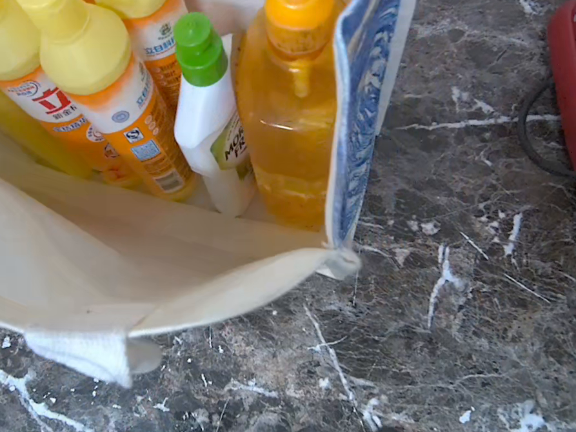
### How much distance separates the camera from the yellow white-pump bottle at (286,68) in cm?
Approximately 23.4 cm.

### What does the green cap at (200,46) measure across in cm?
Approximately 2.8 cm.

### Quick one: depth of the green cap at (200,46) in cm?
Approximately 25.0 cm.

